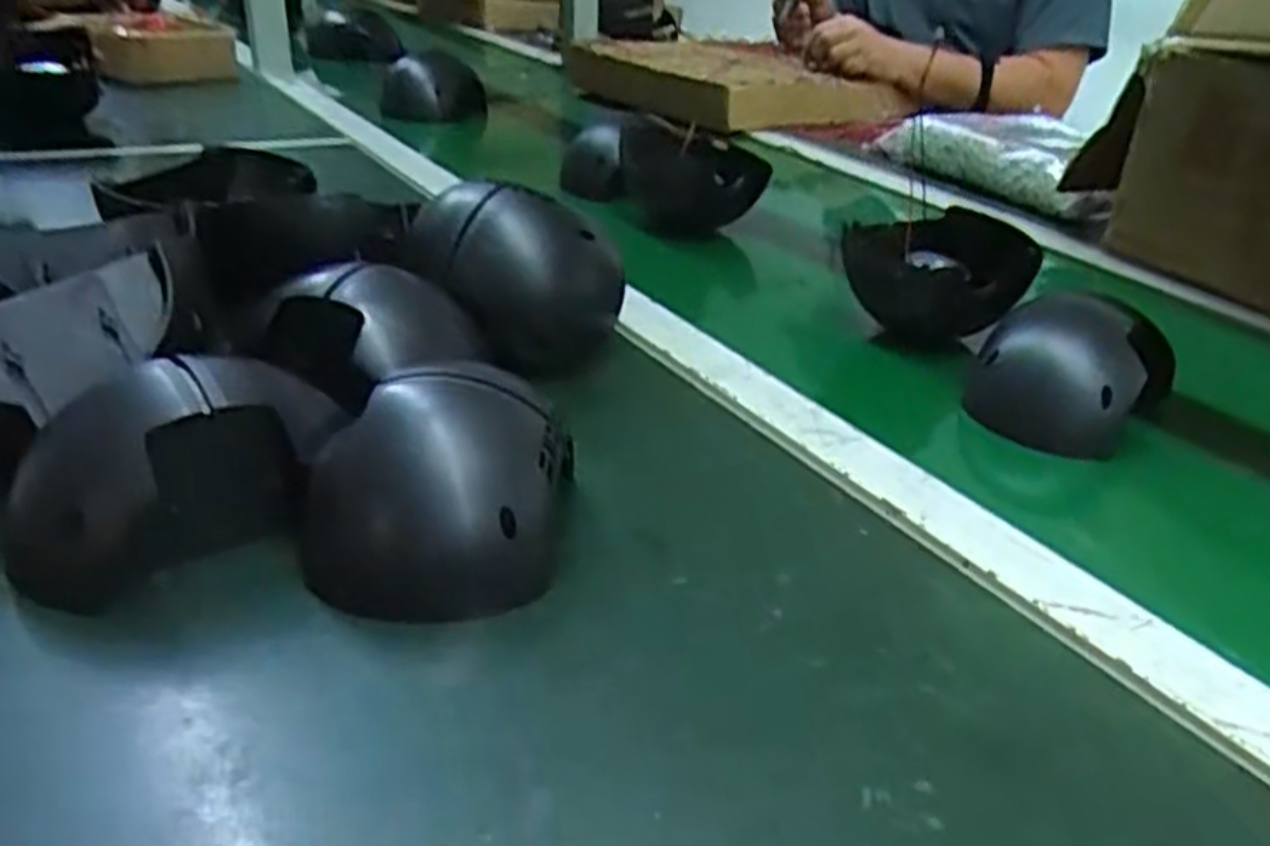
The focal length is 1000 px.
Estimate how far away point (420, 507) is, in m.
0.35
